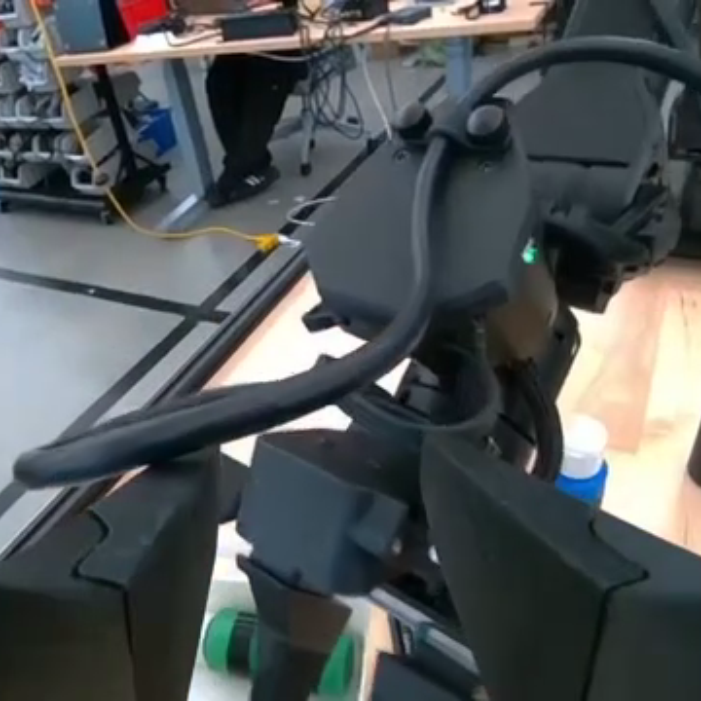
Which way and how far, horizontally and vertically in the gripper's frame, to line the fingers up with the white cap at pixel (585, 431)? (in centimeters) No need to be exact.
Right by 15 centimeters, down by 9 centimeters

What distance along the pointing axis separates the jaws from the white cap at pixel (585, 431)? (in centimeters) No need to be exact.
About 19 centimeters

